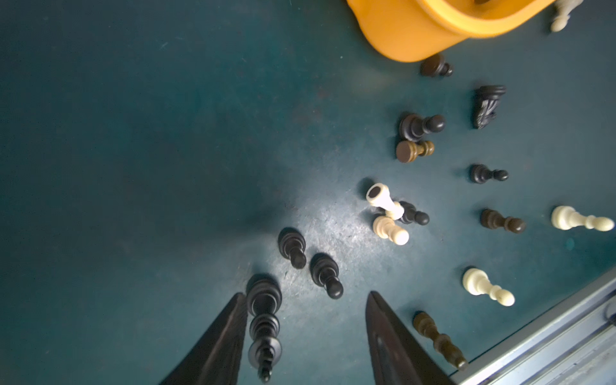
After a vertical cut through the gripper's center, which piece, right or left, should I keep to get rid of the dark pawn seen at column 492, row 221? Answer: Left.
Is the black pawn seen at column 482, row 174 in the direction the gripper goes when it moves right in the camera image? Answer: Yes.
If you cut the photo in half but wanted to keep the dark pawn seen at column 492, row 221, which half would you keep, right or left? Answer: Right.
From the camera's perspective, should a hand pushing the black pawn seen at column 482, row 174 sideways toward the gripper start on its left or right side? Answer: Right.
